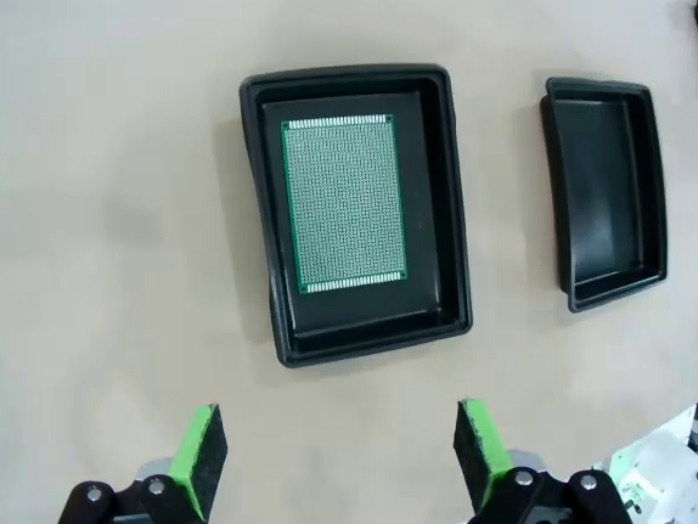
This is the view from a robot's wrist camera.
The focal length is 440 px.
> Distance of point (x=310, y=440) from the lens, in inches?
12.6 in.
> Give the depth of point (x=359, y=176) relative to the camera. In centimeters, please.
30.1 cm.
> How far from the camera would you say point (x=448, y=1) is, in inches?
11.8 in.
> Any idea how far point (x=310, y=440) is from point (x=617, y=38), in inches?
18.5 in.
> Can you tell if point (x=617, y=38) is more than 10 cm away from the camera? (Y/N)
Y.
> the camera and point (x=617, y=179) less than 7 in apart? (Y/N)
N.
